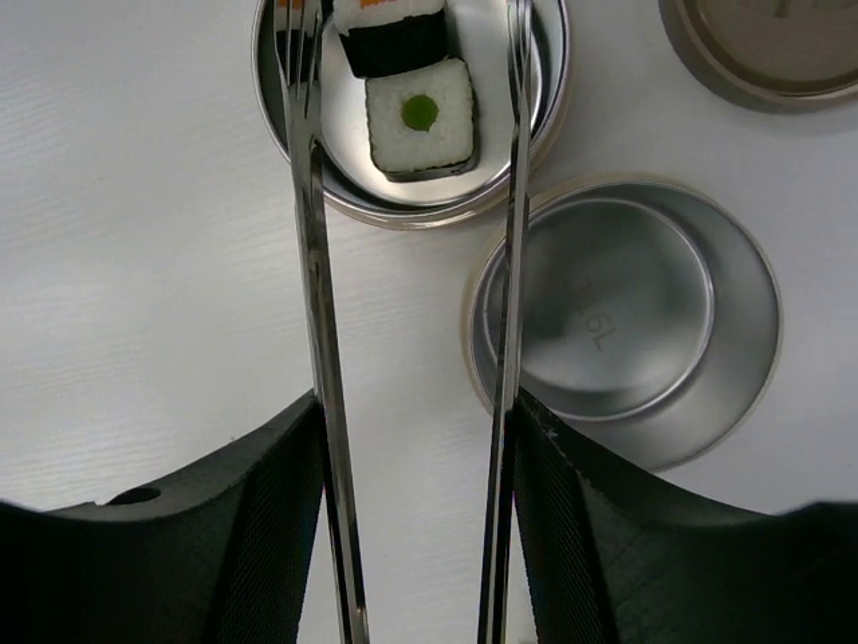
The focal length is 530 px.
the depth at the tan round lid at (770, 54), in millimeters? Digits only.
204
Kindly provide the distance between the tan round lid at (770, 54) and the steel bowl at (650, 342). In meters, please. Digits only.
0.123
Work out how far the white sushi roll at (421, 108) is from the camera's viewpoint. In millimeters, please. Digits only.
200
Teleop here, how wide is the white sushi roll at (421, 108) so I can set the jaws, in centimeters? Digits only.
4.0
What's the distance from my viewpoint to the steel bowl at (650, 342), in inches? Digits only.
9.1
